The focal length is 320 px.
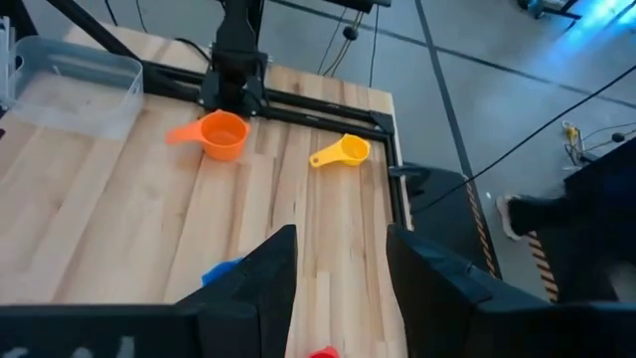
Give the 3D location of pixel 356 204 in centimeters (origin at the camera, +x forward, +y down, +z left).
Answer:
(65.7, 4.6, -8.4)

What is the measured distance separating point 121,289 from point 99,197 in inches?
6.35

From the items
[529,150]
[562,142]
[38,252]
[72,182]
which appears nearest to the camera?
[38,252]

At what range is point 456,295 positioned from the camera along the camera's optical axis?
0.209ft

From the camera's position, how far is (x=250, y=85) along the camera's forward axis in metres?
0.687

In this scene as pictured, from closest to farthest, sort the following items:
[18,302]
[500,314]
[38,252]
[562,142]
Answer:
[500,314] < [18,302] < [38,252] < [562,142]

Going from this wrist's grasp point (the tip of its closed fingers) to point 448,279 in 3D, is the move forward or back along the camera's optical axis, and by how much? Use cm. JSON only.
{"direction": "back", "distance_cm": 4.2}

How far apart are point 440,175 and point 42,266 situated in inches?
80.68

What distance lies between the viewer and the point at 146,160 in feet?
1.899

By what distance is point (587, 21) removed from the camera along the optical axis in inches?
185.10

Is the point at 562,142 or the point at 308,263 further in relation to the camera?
the point at 562,142

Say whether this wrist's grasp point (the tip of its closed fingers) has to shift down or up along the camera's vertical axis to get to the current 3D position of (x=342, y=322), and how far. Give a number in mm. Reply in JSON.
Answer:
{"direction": "down", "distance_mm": 211}

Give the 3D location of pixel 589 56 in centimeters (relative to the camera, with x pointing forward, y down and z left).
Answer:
(400.5, -157.7, -345.6)

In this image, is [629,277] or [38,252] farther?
[629,277]

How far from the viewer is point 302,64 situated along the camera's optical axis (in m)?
2.366

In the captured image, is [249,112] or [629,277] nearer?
[249,112]

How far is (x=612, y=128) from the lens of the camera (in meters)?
3.096

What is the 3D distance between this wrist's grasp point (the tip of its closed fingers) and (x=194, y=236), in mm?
476

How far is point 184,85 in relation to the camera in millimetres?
693

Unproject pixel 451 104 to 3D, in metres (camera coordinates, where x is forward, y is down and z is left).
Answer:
(2.617, -0.627, -1.116)

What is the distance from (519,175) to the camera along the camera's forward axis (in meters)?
2.340

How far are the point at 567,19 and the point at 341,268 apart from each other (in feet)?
19.395

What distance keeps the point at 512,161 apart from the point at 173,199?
100.36 inches

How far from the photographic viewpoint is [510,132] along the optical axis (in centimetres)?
263.2

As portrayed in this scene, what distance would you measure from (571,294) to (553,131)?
160.1 cm

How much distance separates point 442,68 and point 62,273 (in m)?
3.102

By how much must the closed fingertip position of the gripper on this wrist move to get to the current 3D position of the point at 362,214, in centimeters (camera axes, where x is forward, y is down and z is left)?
(53.9, 4.7, -8.4)
